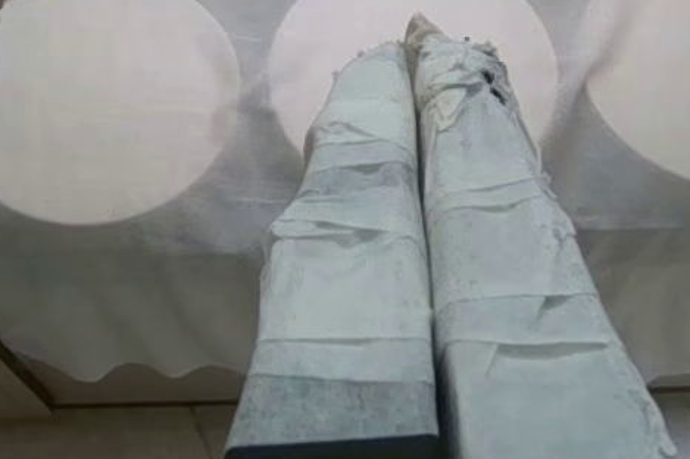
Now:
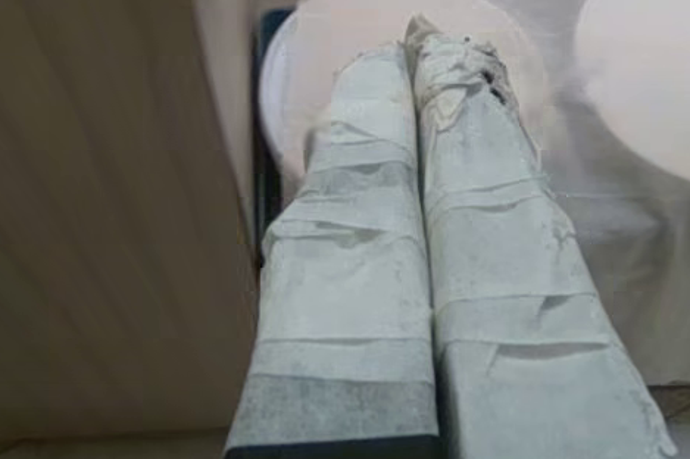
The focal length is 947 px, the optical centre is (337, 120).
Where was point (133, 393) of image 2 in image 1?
out of view
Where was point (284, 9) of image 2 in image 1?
out of view
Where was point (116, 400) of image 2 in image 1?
out of view
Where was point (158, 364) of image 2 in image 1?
out of view
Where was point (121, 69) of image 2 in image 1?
out of view
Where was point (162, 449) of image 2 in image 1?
out of view
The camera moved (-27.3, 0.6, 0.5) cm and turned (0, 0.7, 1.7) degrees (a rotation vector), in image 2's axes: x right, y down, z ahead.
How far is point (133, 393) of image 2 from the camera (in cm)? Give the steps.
In image 1: out of view, so can't triangulate
Depth by eye ≈ 95.6 cm
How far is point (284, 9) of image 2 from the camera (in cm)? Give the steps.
In image 1: out of view, so can't triangulate
Depth by eye ≈ 83.9 cm
